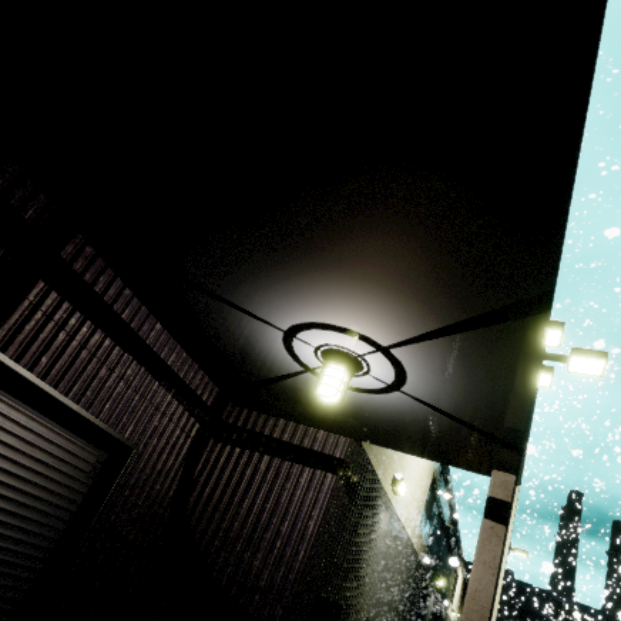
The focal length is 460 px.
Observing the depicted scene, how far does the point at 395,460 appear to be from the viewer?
847 centimetres

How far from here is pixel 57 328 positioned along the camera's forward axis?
4191mm

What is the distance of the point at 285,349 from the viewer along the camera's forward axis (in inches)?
185

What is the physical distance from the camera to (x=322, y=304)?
3.76m

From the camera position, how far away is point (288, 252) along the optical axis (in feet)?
11.1

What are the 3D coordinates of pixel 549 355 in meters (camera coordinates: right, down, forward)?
(5.34, 1.04, 10.90)

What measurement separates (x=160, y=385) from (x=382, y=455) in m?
4.01

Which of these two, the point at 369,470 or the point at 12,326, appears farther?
the point at 369,470

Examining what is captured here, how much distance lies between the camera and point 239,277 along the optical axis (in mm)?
3880

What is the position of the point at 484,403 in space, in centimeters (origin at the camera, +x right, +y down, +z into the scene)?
(150, 82, 411)

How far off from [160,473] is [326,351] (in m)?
3.05

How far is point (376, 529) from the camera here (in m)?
7.98

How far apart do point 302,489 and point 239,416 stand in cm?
157

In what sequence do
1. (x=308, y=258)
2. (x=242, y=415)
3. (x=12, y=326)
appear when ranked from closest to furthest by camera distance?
(x=308, y=258) → (x=12, y=326) → (x=242, y=415)

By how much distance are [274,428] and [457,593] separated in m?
25.2

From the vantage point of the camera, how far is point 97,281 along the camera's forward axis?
456cm

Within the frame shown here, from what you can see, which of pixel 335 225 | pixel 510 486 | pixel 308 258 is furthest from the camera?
pixel 510 486

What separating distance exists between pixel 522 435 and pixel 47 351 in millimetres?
4499

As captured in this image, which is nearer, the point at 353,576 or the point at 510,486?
the point at 510,486

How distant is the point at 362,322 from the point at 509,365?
1.11 m

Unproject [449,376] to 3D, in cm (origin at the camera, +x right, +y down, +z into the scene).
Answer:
(116, 56, 395)

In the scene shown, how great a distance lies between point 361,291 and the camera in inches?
135

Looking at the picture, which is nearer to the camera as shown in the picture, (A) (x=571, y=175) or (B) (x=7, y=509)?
(A) (x=571, y=175)
